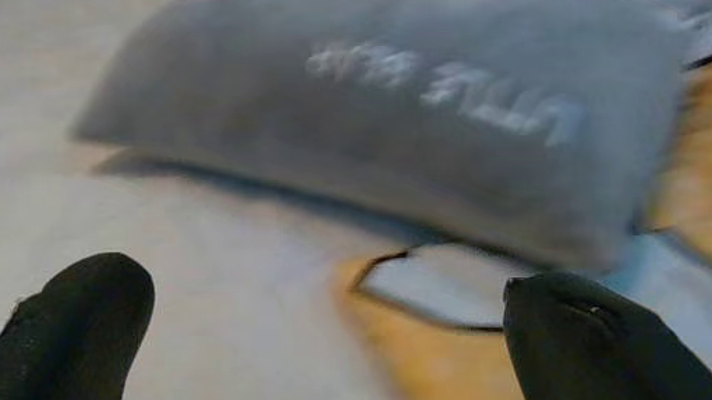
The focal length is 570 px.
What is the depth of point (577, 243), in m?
0.284
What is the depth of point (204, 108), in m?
0.413
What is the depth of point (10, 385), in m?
0.063
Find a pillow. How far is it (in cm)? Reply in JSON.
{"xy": [485, 99], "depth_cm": 30.1}
